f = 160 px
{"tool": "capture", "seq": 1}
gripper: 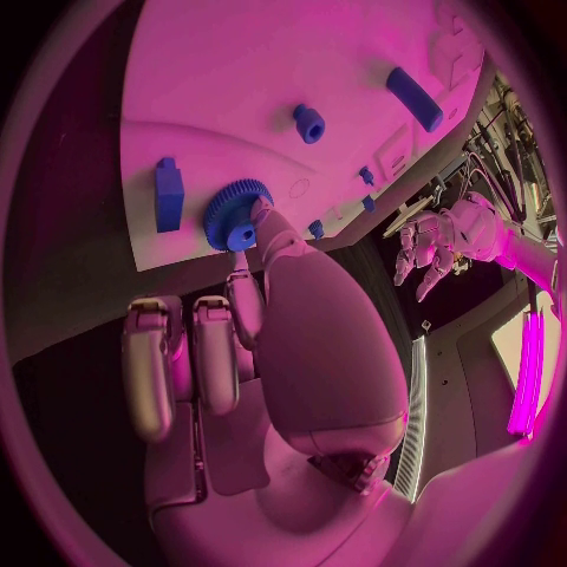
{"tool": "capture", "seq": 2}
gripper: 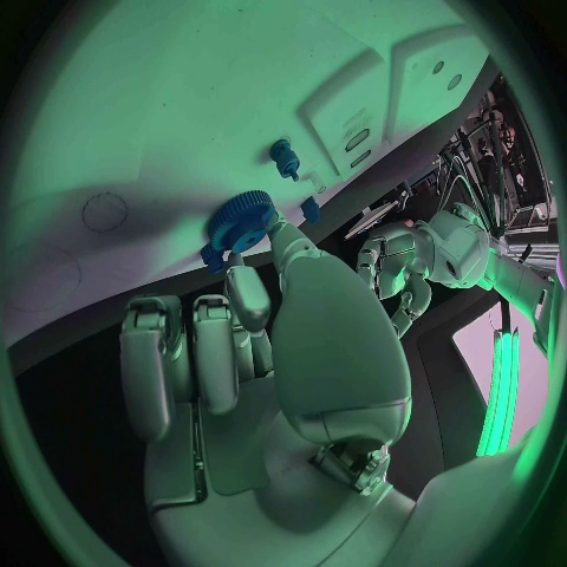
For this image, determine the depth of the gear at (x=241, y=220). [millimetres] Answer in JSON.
{"value_mm": 122}
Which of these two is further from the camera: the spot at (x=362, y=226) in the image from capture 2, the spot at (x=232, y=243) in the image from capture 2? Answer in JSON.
{"value": "spot at (x=362, y=226) in the image from capture 2"}
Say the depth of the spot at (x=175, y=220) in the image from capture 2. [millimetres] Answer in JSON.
{"value_mm": 93}
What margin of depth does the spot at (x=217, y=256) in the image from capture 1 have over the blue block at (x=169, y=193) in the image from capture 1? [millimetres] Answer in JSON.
{"value_mm": 141}
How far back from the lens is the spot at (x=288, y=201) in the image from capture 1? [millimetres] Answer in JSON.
{"value_mm": 167}
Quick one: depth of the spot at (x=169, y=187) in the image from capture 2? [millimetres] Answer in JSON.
{"value_mm": 69}
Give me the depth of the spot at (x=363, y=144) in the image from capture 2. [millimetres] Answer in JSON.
{"value_mm": 112}
